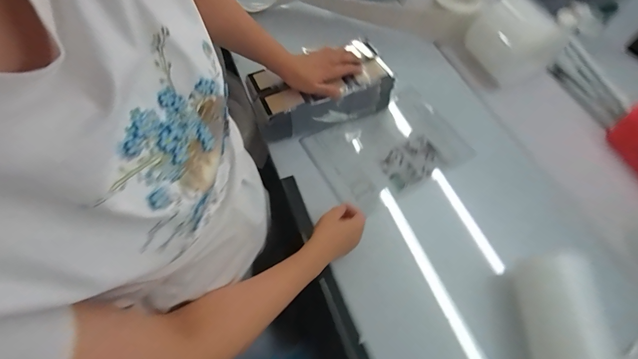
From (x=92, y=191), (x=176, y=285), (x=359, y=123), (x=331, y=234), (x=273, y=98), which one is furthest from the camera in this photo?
(x=359, y=123)

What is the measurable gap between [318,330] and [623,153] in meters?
0.78

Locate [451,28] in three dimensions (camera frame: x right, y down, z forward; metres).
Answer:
(0.330, -0.376, 0.802)

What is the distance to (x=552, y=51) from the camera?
0.67 m

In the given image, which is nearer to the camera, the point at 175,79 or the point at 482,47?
the point at 175,79

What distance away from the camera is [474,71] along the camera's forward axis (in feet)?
2.60

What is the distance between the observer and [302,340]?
79.4 cm

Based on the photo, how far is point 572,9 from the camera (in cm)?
83.4

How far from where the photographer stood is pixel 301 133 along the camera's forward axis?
0.72m

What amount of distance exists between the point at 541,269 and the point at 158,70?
589 millimetres

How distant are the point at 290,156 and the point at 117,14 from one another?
0.49 metres

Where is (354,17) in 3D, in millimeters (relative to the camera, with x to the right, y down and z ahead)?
(93, -428, 853)

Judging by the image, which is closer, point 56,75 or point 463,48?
point 56,75

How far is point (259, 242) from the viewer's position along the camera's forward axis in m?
0.44

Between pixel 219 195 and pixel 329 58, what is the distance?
1.350ft

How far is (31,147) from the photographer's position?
148 mm

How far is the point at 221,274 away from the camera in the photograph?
0.38m

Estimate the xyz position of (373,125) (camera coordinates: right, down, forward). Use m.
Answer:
(0.123, -0.122, 0.724)

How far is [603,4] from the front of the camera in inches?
36.23

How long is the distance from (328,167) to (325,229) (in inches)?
7.66

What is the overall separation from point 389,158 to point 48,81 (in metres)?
0.59

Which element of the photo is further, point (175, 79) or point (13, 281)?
point (175, 79)

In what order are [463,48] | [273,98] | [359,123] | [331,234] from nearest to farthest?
1. [331,234]
2. [273,98]
3. [359,123]
4. [463,48]
